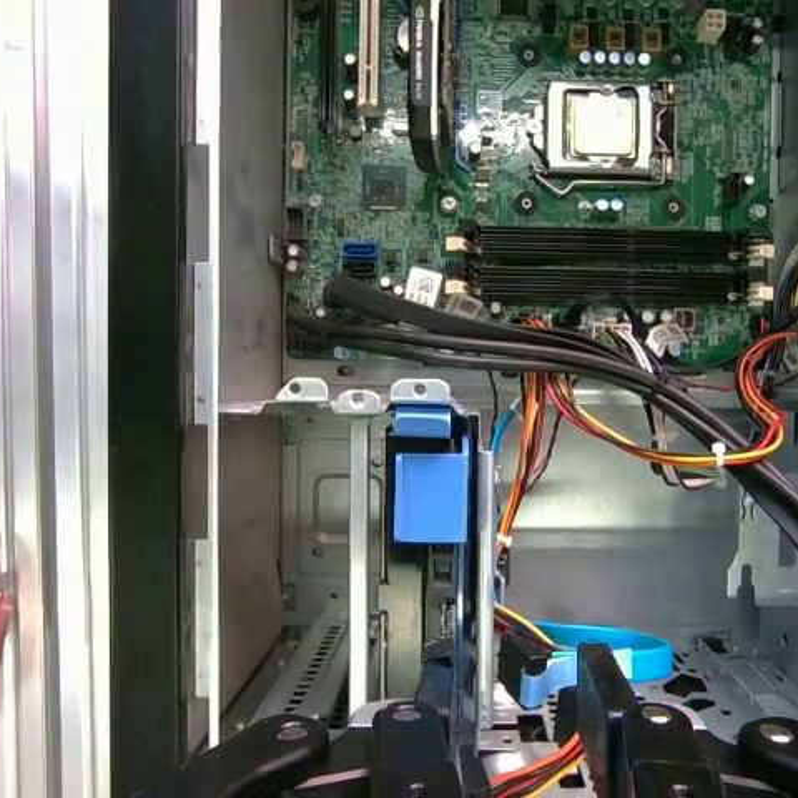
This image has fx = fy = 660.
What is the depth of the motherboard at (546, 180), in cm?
33.4
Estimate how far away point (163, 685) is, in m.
0.175
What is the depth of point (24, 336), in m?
0.342
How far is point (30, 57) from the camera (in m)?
0.339
